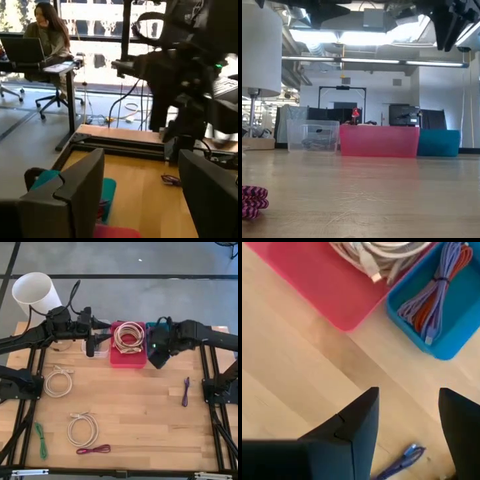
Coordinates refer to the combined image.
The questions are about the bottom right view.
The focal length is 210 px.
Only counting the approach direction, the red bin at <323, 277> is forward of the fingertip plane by 10.0 in.
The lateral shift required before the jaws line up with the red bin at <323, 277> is 4.5 in to the left.
